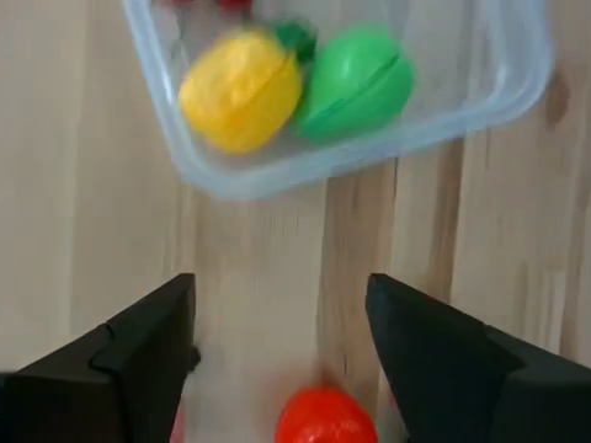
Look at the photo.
(1) Is the horizontal gap from the tupperware to the left edge bigger than half the image width?
a) yes
b) no
Solution: a
(2) If the picture were reflected across its vertical centre line, is the red tomato at 321,417 then to the right or left of the tupperware?
a) right
b) left
Solution: a
